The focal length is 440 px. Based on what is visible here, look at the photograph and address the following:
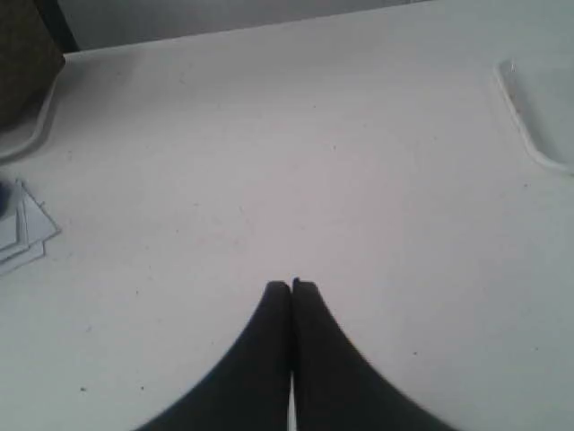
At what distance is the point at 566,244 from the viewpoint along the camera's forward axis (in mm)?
292

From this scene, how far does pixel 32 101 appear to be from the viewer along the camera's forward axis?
21.29 inches

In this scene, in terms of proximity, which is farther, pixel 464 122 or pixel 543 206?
pixel 464 122

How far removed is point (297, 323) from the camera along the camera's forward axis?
92mm

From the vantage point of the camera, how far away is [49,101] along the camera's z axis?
53.3 centimetres

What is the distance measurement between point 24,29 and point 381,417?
0.576 meters

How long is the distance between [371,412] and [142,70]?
0.603m

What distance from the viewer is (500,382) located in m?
0.233

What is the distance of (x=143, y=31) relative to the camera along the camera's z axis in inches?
41.46

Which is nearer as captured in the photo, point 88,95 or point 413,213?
point 413,213

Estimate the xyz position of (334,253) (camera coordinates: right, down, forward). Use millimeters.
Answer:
(35, 41, 312)

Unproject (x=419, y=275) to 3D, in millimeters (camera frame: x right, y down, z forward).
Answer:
(88, 52, 290)

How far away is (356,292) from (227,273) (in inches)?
3.58

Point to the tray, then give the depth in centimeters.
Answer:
(537, 111), 41.0 centimeters

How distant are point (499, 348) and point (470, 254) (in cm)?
6.9

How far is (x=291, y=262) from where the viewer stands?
0.312 m

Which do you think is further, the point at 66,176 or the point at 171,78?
the point at 171,78

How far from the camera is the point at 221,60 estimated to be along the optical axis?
59.0 cm
